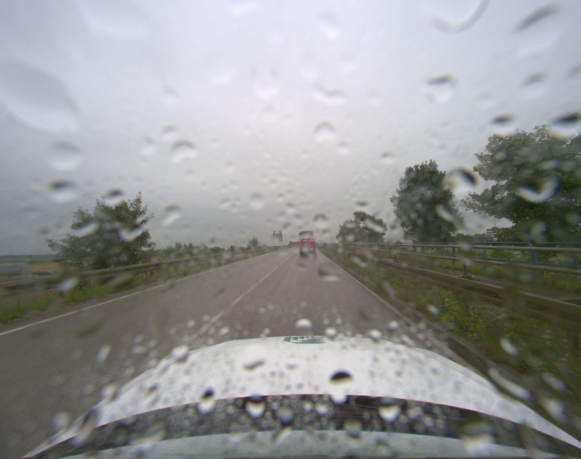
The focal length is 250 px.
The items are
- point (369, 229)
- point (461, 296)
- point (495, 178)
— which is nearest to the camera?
point (461, 296)

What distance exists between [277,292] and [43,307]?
5.75 meters

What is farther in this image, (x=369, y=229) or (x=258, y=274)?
(x=369, y=229)

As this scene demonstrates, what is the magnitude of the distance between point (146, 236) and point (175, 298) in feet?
31.9

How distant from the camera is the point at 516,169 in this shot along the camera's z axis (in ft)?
34.8

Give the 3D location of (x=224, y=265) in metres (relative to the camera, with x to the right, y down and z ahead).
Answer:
(-4.34, 2.43, 17.17)

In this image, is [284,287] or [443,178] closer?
[284,287]

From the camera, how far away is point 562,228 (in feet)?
28.4

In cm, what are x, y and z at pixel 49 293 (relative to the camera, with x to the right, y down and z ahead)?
(-720, 190, 790)

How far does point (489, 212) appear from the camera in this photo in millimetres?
11343

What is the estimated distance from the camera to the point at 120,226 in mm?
15633

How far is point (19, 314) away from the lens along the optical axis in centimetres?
582

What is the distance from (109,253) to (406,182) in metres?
20.6

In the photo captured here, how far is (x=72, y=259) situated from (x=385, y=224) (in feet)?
109

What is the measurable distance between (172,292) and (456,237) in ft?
67.3

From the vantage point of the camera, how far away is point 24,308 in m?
6.07

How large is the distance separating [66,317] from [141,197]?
13114 mm

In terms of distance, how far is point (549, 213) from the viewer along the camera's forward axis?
10207mm

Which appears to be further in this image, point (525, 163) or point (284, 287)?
point (525, 163)

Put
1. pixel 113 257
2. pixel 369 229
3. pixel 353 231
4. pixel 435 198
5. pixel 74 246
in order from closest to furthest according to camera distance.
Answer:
pixel 74 246 → pixel 113 257 → pixel 435 198 → pixel 369 229 → pixel 353 231

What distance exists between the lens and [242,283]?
31.0ft

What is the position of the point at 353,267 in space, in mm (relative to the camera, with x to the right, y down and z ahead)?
(3112, 1833, 12272)

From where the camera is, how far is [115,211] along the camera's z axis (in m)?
15.1
